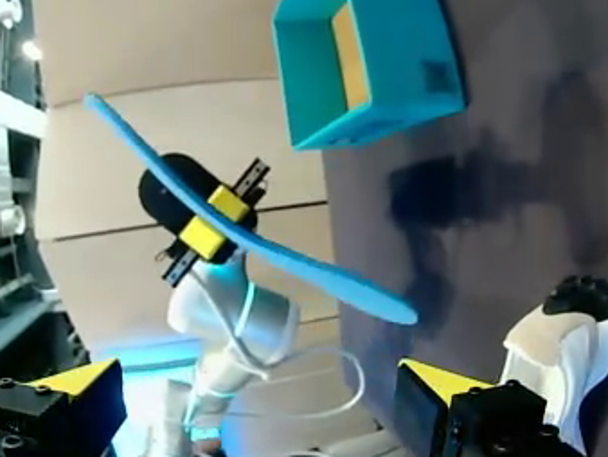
Which of the spot at pixel (x=488, y=114) and the spot at pixel (x=47, y=213) is at the front, depth-wise?
=> the spot at pixel (x=488, y=114)
Which of the spot at pixel (x=360, y=353) and the spot at pixel (x=279, y=173) is at the front, depth-wise?
=> the spot at pixel (x=360, y=353)
Which of the spot at pixel (x=466, y=204) and the spot at pixel (x=137, y=303) is at the front, depth-wise?
=> the spot at pixel (x=466, y=204)
please estimate depth for the spot at pixel (x=304, y=367)
=> 2.1 metres
Could you work out the distance between the spot at pixel (x=279, y=173) and the spot at pixel (x=466, y=204)?
=> 1.3 metres
